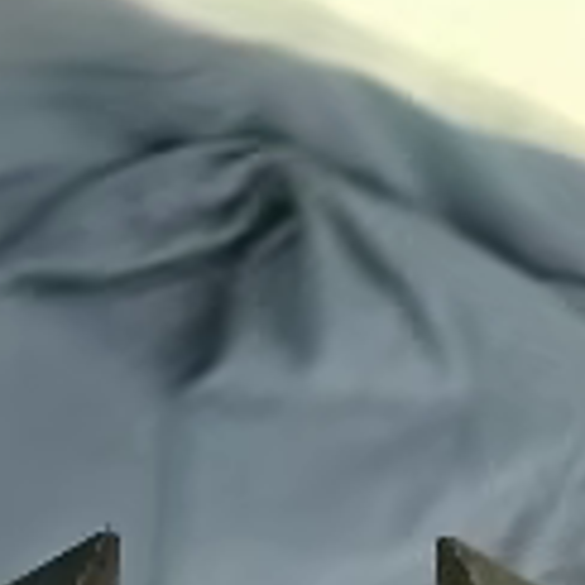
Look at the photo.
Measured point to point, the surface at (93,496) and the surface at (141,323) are 0.05 metres apart.
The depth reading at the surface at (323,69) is 0.31 metres.
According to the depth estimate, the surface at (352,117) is 0.31 metres from the camera.
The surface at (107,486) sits 0.30 metres from the camera.
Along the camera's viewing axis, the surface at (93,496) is 0.30 metres out.
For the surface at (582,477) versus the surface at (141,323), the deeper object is the surface at (582,477).
